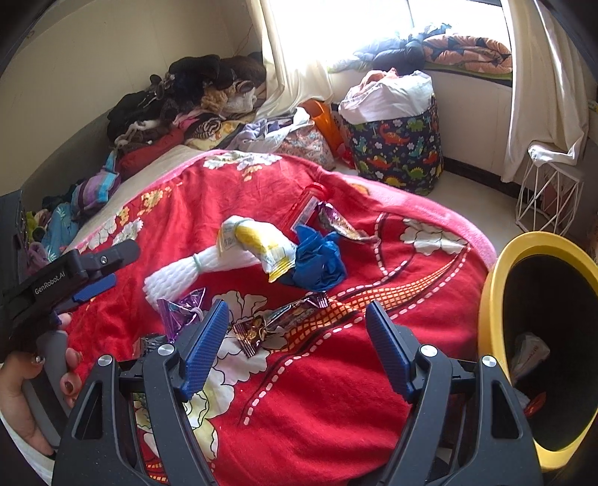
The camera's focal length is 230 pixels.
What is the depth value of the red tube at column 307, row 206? 27.9 cm
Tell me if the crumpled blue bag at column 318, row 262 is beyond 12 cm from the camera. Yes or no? Yes
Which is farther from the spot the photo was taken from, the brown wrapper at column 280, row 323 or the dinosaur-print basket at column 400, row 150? The dinosaur-print basket
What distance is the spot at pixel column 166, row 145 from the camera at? 128.2 cm
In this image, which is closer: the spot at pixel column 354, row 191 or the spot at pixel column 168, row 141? The spot at pixel column 354, row 191
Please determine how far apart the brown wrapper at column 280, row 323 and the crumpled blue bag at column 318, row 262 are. 6.1 cm
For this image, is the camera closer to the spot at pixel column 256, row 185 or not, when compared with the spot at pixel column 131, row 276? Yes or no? No
